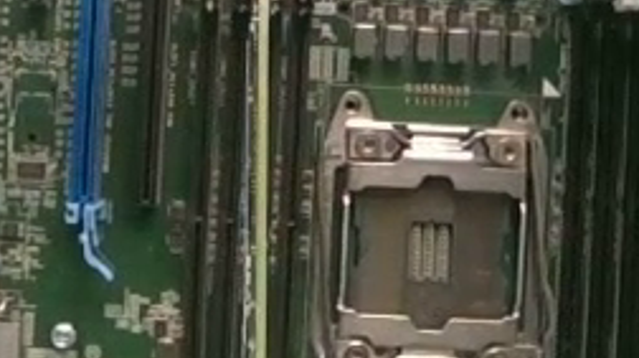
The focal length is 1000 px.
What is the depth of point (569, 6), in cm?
33.6
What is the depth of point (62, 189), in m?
0.338
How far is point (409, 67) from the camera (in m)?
0.338
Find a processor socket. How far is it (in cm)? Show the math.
Position in the image: (427, 283)
Edges: (326, 244), (542, 250)
Size in the image = √((542 - 326)² + (250 - 244)²) = 216 px
True size ≈ 7.2 cm
Distance = focal length · true size / size in the image = 1000 · 7.2 / 216 = 33.3 cm
